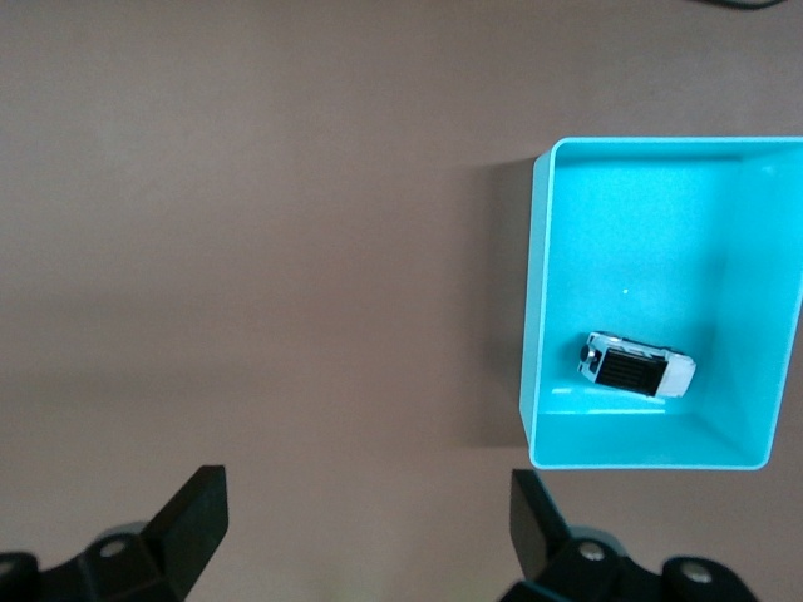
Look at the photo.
Input: Estimate how far the jeep @ column 636, row 364 sits to the left or right of the gripper tips.
(A) right: 0.262 m (B) left: 0.262 m
Output: (A)
Input: Estimate how far the bin @ column 540, row 315 sits to the left or right of the gripper tips.
(A) right: 0.141 m (B) left: 0.141 m
Output: (A)
Input: Depth of the jeep @ column 636, row 364 from the viewer?
(A) 0.515 m (B) 0.911 m
Output: (A)
Input: Wrist camera view: which way, up or down, to aim the gripper at the bin @ column 540, row 315?
(A) down (B) up
Output: (B)
